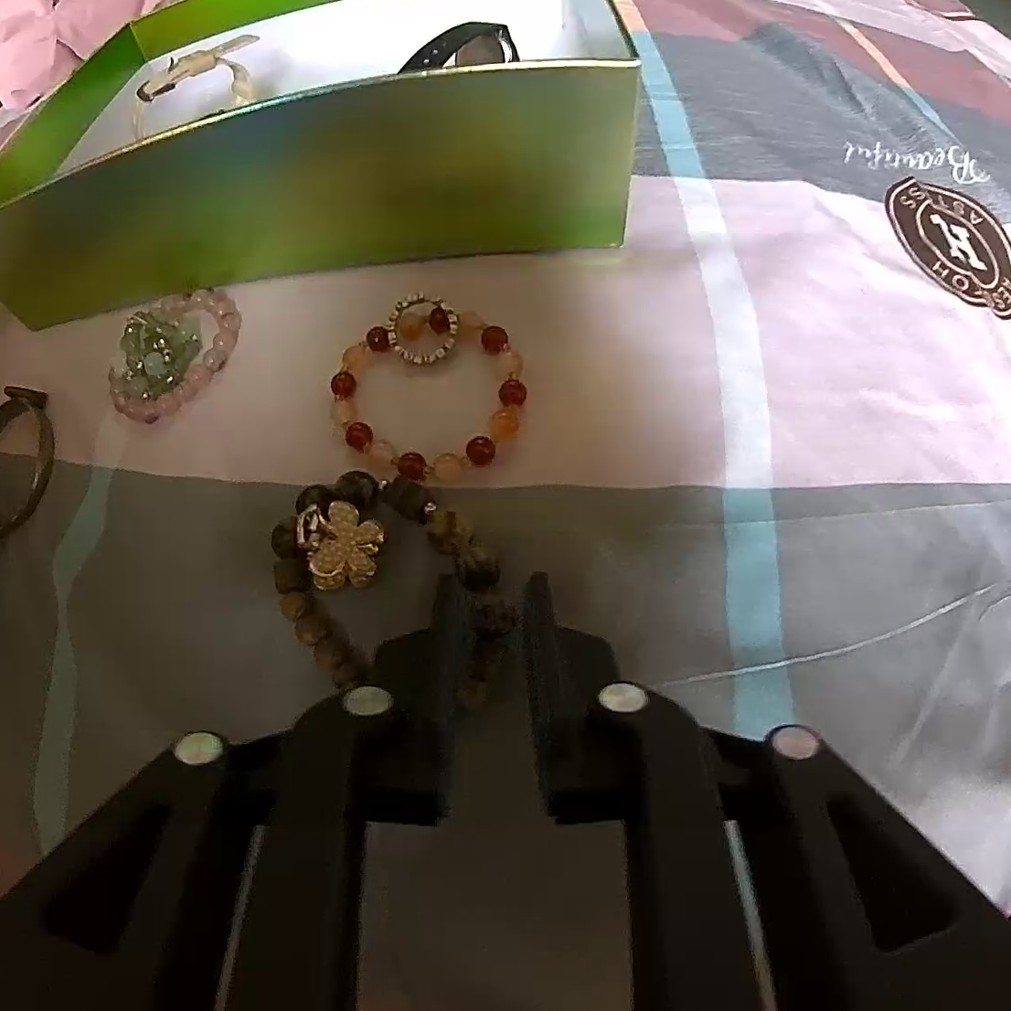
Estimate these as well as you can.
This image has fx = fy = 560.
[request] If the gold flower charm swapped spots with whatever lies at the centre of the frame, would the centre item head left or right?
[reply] left
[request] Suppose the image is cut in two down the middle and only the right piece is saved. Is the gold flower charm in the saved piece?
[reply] no
